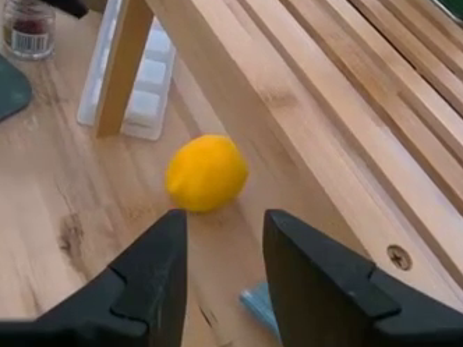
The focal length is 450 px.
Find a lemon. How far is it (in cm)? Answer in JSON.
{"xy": [207, 174], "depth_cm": 31.0}
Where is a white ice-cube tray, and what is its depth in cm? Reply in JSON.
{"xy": [144, 114], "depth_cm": 35.4}
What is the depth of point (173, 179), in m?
0.317
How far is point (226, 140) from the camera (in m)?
0.328
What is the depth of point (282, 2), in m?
0.233
